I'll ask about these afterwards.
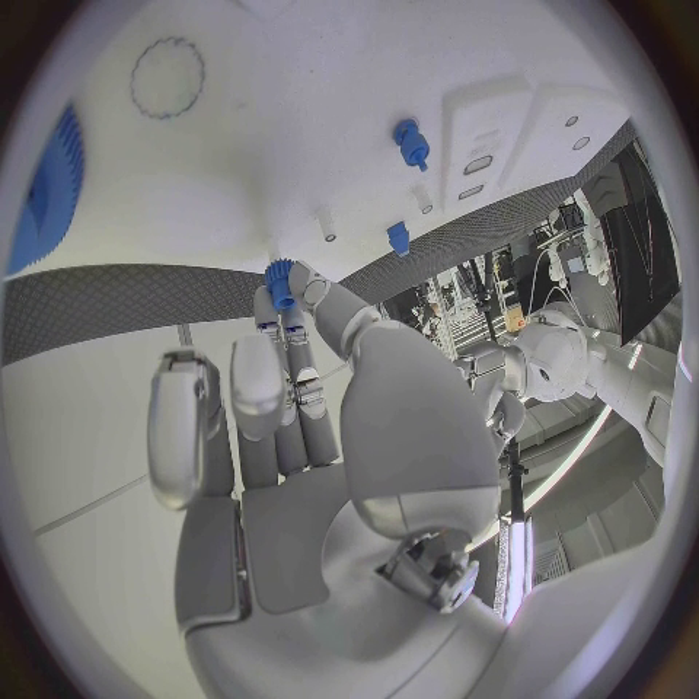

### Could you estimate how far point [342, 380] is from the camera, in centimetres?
The depth is 116.1 centimeters.

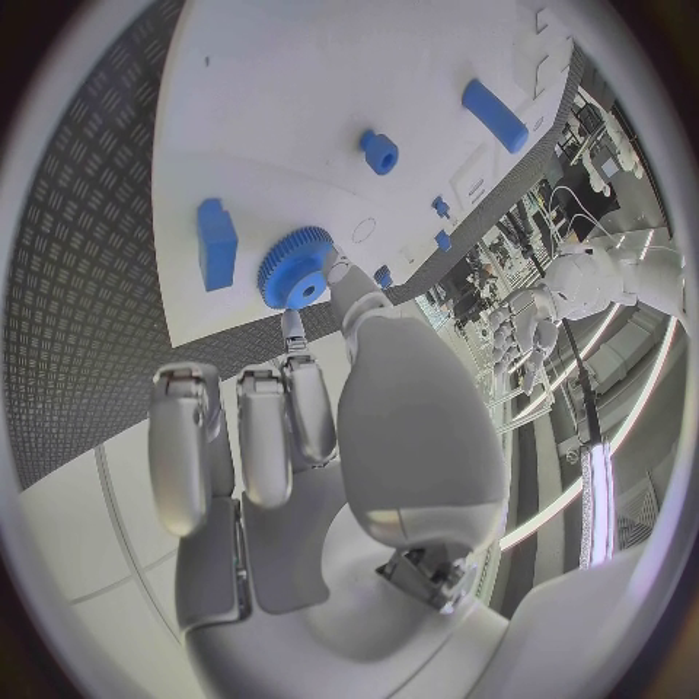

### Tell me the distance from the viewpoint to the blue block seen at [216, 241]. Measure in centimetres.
Depth: 5.6 centimeters.

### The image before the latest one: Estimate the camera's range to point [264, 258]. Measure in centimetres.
It's 13.9 centimeters away.

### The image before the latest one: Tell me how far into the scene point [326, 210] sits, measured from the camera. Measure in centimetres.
About 11.8 centimeters from the camera.

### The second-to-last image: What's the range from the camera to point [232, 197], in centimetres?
Somewhere near 7.5 centimeters.

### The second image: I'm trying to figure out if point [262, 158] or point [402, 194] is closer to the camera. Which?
Point [262, 158] is in front.

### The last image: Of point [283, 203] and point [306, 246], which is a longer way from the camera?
Probably point [306, 246].

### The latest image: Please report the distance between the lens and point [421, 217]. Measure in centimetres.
That's 19.1 centimeters.

